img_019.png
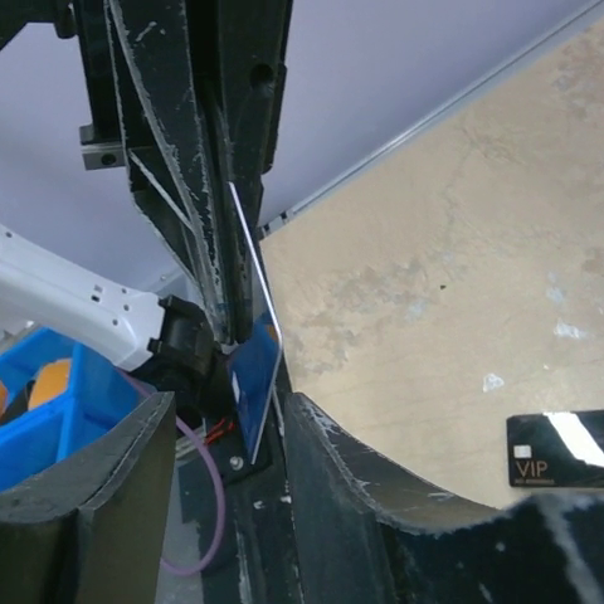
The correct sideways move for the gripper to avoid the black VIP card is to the left.
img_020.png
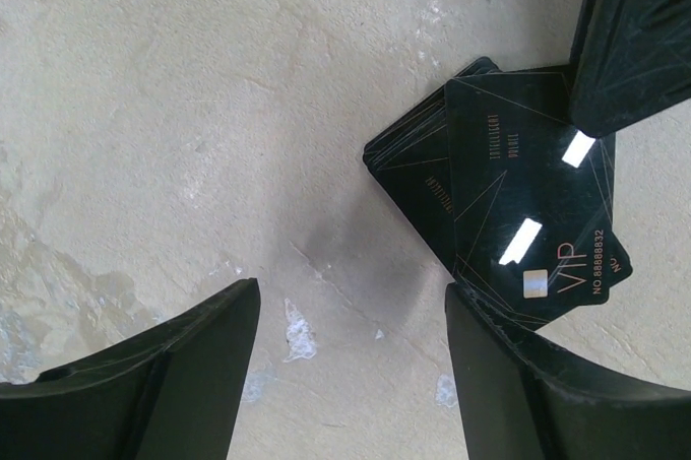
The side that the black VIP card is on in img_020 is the right.
